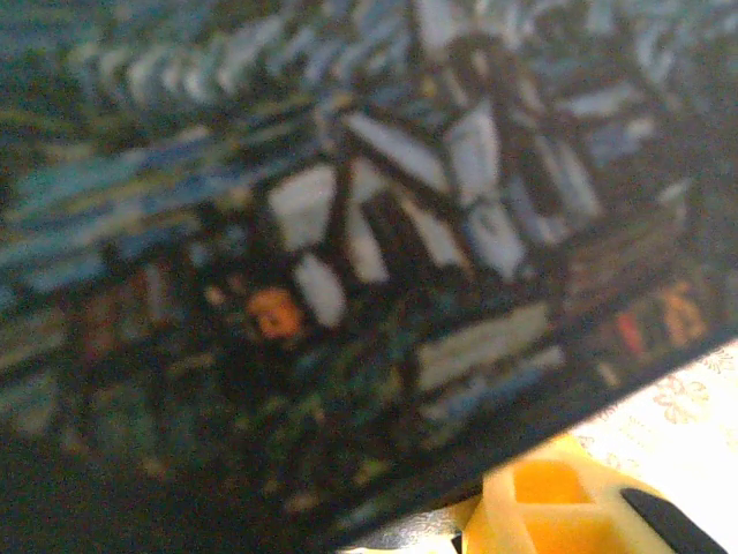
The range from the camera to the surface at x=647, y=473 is 587 mm.
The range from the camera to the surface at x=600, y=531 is 54 mm.
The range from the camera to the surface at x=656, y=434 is 614 mm.
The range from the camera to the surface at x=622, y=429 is 638 mm.
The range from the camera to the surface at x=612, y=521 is 55 mm.
